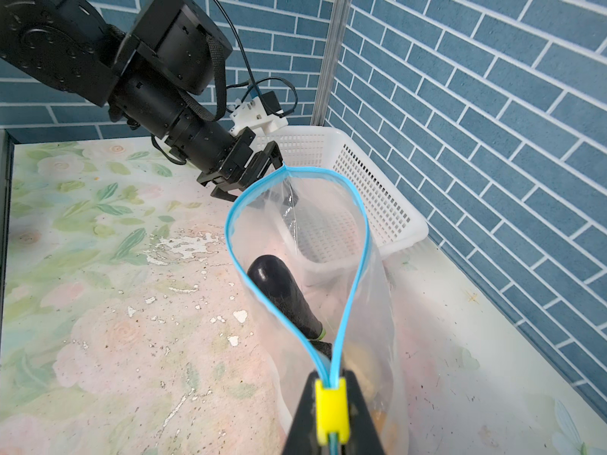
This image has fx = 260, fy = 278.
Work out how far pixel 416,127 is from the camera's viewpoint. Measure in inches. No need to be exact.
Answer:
23 inches
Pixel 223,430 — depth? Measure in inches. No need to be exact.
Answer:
12 inches
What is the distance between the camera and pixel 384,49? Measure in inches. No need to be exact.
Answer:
24 inches
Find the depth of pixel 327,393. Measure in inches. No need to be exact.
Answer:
3 inches
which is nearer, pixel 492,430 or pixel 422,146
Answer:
pixel 492,430
